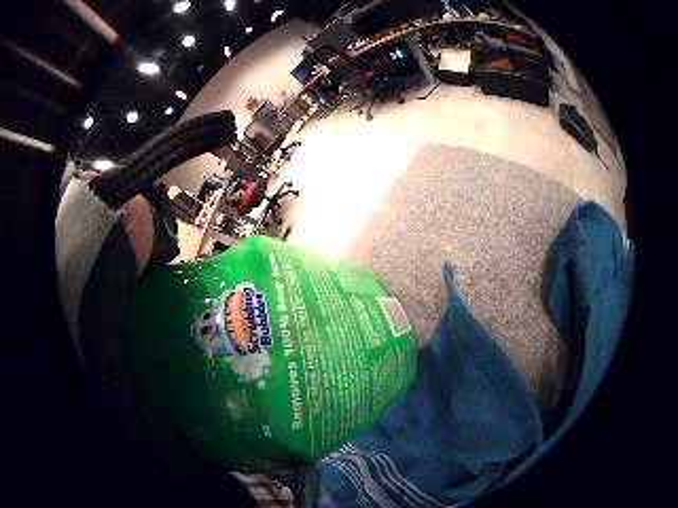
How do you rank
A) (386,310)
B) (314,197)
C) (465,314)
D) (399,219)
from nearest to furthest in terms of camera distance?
(465,314) → (386,310) → (399,219) → (314,197)

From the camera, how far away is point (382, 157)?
120.5cm

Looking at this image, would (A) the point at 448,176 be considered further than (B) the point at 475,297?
Yes

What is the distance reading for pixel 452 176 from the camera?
15.2 centimetres

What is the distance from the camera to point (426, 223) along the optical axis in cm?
15.5

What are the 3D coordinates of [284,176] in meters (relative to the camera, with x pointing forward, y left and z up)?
(2.274, 0.914, 1.056)

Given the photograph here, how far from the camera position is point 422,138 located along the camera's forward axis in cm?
101.0

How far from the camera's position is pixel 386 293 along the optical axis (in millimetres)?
141

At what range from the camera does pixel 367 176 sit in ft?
4.03

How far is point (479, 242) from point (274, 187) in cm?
275.5

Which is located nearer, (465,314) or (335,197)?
(465,314)

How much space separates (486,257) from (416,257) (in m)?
0.07

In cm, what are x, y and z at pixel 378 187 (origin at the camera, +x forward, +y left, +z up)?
(112.6, -25.1, 42.4)

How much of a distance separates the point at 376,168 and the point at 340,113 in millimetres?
1822

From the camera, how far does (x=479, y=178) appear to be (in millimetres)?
129

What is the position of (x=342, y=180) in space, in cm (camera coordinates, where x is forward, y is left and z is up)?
(139.8, 1.7, 58.3)

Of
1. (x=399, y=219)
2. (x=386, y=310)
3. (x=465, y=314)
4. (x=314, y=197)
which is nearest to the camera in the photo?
(x=465, y=314)

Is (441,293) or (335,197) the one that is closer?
(441,293)

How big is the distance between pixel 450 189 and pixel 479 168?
1.86 inches

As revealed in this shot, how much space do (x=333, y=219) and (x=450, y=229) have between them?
1.19m

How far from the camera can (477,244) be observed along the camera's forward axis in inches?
4.52

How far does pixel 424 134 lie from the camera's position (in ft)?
3.31

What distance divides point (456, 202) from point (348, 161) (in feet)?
4.99
